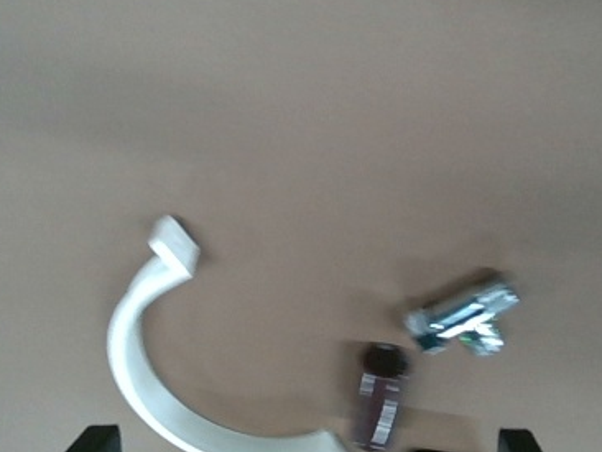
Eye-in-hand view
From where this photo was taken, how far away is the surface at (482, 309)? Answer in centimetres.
The estimated depth of the surface at (482, 309) from the camera is 32.9cm.
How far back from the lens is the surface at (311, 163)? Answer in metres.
The camera sees the surface at (311, 163) at a depth of 0.326m.
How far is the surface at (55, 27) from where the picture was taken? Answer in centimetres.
From the lens, the surface at (55, 27) is about 31.3cm away.
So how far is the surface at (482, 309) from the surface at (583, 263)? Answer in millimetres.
The vector from the surface at (482, 309) to the surface at (583, 263) has a length of 60mm.
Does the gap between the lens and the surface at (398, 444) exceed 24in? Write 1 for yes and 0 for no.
0
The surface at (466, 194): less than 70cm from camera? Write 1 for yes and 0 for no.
1
